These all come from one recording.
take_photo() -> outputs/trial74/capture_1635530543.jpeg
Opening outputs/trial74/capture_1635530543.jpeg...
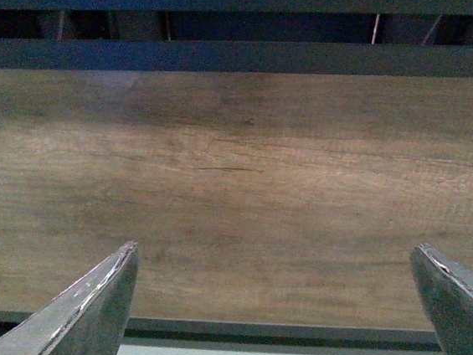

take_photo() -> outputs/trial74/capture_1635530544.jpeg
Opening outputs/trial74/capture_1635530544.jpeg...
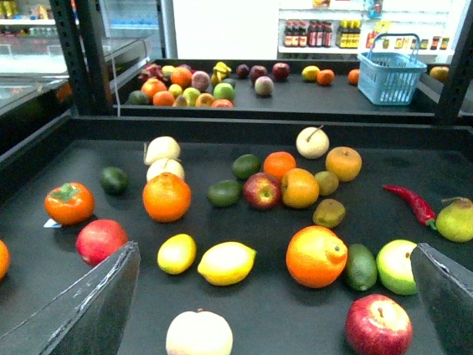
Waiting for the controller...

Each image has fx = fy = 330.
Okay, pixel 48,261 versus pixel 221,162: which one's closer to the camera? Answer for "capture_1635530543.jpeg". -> pixel 221,162
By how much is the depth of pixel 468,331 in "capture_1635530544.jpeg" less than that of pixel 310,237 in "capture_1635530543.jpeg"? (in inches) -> 14.3
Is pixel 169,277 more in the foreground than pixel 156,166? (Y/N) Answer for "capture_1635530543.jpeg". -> N.
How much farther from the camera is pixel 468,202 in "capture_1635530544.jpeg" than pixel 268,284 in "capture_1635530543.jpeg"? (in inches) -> 5.1
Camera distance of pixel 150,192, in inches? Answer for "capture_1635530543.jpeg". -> 16.7
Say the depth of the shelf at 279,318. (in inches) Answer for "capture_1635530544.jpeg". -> 19.5
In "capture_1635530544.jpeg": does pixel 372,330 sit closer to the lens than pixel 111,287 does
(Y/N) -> N.
